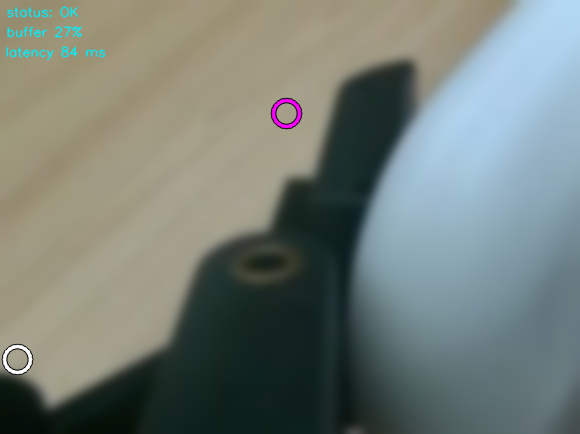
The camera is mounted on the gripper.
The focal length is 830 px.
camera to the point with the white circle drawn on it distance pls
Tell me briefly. 33.7 cm.
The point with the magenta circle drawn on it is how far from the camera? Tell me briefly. That's 37.6 cm.
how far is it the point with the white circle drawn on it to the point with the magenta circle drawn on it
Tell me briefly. I get 14.4 cm.
